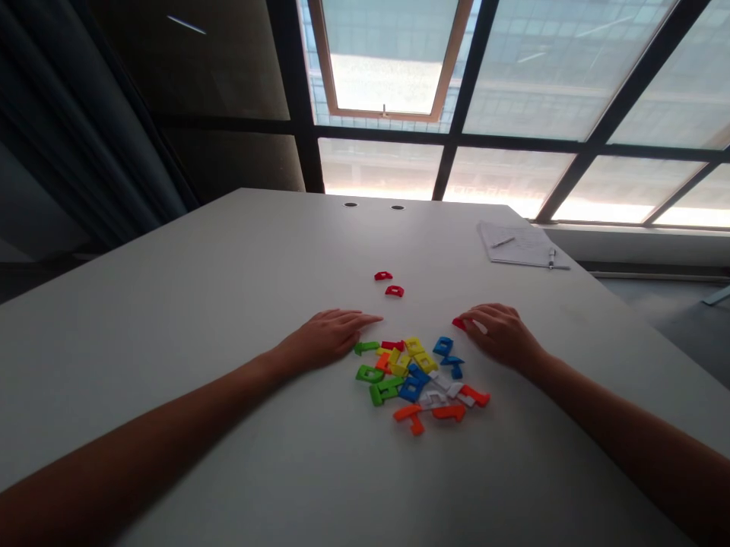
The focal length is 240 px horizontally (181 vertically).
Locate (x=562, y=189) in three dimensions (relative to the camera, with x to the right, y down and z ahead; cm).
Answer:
(133.2, -75.1, 145.9)

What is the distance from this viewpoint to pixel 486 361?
14.05 inches

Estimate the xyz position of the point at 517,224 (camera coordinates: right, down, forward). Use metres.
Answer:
(0.577, -0.244, 0.837)

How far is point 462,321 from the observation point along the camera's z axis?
411 millimetres

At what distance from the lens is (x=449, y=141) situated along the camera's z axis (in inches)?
49.29

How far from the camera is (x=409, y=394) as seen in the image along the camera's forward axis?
320 mm

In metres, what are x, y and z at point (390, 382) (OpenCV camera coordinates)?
(0.038, 0.203, 0.330)

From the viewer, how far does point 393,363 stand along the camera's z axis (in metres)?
0.365

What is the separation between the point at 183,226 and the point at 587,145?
2049 millimetres

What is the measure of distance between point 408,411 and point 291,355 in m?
0.182

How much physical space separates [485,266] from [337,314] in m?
0.445

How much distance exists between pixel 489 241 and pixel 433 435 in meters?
0.663

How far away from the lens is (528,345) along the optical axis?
32.4 cm

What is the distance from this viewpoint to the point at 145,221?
163.8 centimetres

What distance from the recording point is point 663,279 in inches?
65.15

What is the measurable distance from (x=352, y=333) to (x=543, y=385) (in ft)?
0.961

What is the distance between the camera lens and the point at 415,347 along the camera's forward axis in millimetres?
379
